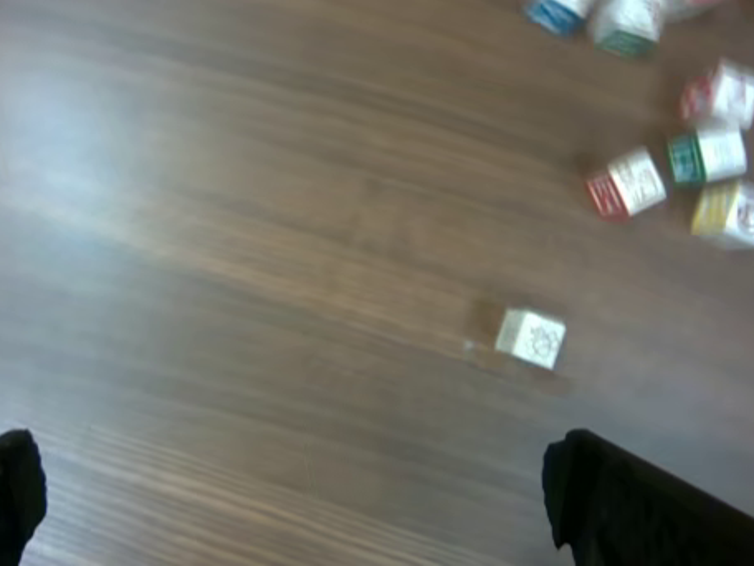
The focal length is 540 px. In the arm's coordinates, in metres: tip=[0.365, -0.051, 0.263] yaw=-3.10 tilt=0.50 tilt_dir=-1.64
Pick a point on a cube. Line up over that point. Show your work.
Cube: at (738, 204)
Going straight down, the gripper lands at: (276, 333)
Error right in the picture ≈ 0.309 m
Error up in the picture ≈ 0.092 m
Picture right, in the arm's axes = (cos(yaw), sin(yaw)) = (cos(-3.10), sin(-3.10)) = (-0.999, -0.042)
Picture up, in the arm's axes = (-sin(yaw), cos(yaw)) = (0.042, -0.999)
Move = error right × picture right + error up × picture up = 0.309 × (-0.999, -0.042) + 0.092 × (0.042, -0.999) = (-0.305, -0.105) m
Target = tip + move = (0.365, -0.051) + (-0.305, -0.105) = (0.060, -0.156) m
Distance to move = √((-0.305)² + (-0.105)²) = 0.323 m
Lined up before the move (within 0.02 m)? 0.323 ≥ 0.02, so no
